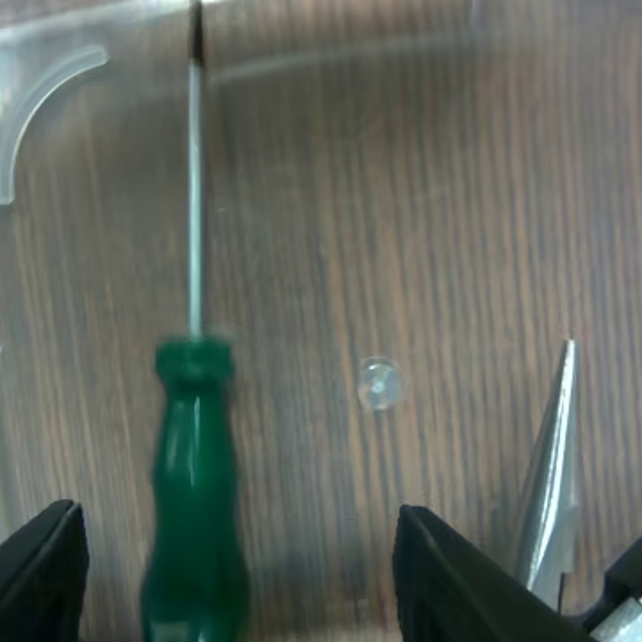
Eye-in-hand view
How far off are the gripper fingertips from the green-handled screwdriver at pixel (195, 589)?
approximately 3 centimetres
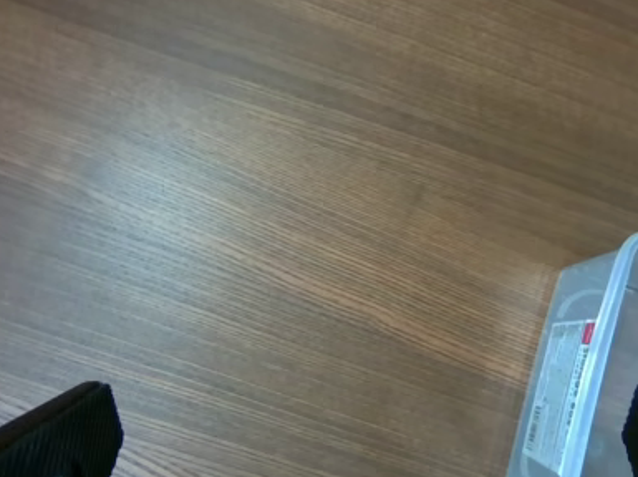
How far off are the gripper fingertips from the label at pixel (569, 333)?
approximately 25 centimetres
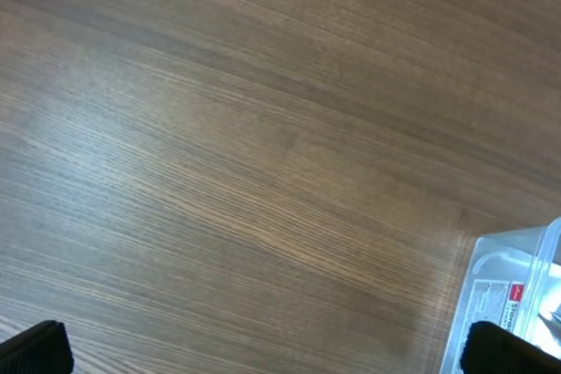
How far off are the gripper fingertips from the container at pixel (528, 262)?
approximately 26 centimetres
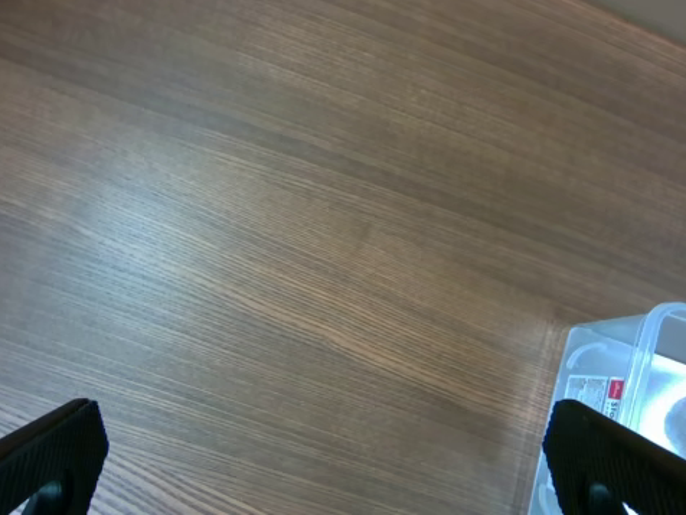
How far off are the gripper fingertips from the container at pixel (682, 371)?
approximately 41 centimetres
